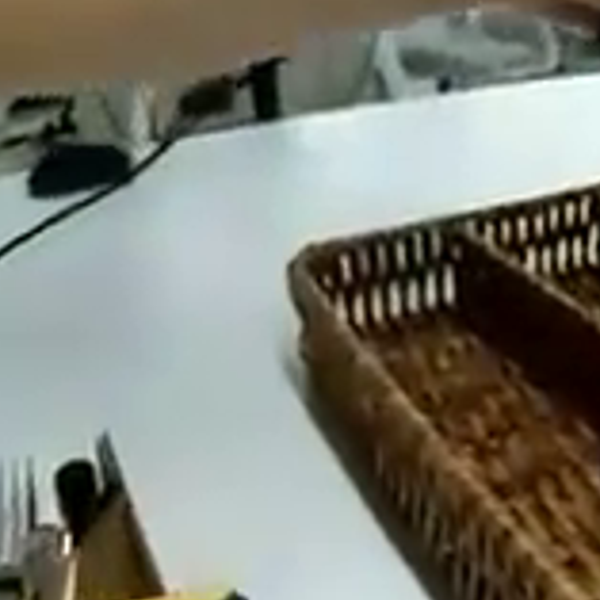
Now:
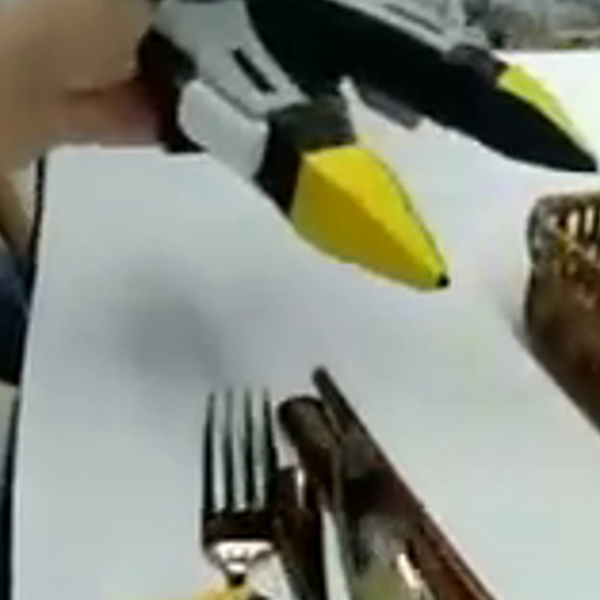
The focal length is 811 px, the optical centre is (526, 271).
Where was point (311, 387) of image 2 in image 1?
[91, 451]
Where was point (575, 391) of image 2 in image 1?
[333, 437]
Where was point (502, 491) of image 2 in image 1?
[235, 540]
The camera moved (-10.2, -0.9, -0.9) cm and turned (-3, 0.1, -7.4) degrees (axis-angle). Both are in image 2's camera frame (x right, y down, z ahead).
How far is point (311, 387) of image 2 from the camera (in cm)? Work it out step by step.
In image 1: (91, 451)
Lens distortion: too large to triangulate
Depth ≈ 30.8 cm
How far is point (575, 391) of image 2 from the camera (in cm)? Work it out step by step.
In image 1: (333, 437)
Lens distortion: too large to triangulate
Depth ≈ 32.3 cm
